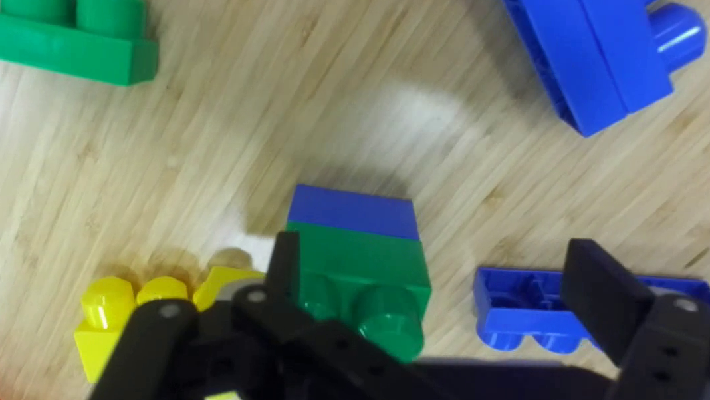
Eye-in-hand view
> What's the camera's distance to the surface at (619,28)? Reply in plain English.
About 0.189 m from the camera.
> If you measured from the camera, would the surface at (599,48) or the surface at (574,299) be closer? Reply in plain English.
The surface at (574,299), I think.
> what is distance between the surface at (599,48) and the surface at (235,31)
Reply in plain English.
It's about 0.155 m.
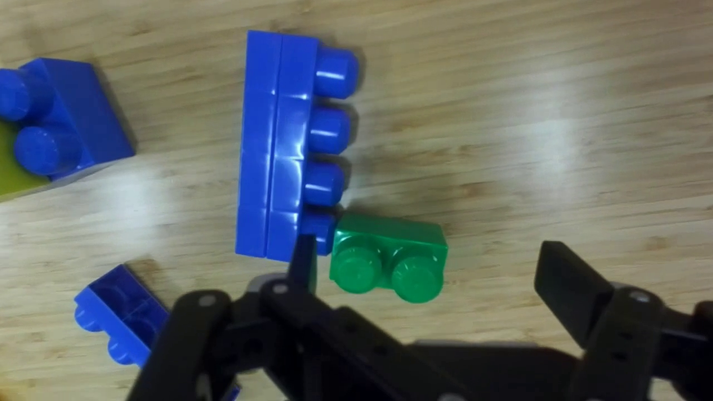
> What's the camera's distance to the surface at (268,252)? Reply in plain English.
About 0.242 m from the camera.
> If you measured from the camera, would the surface at (291,44) or the surface at (330,234) be closer? Reply in plain English.
The surface at (291,44), I think.
> what is distance between the surface at (601,358) and the surface at (330,234)
Reply in plain English.
It's about 0.174 m.
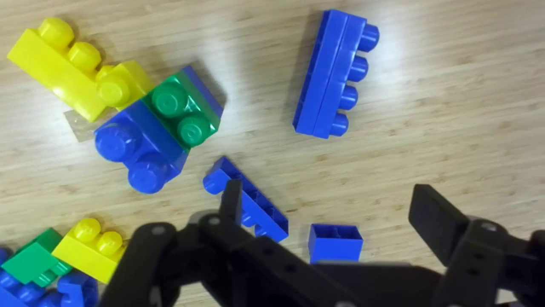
> What's the camera's distance to the surface at (443,139)? Reply in plain English.
About 0.393 m from the camera.
> If you measured from the camera, would the surface at (292,64) or the surface at (494,214) be closer? Reply in plain English.
The surface at (292,64), I think.
> what is distance between the surface at (307,91) and the surface at (243,14)
Reply in plain English.
It's about 0.103 m.
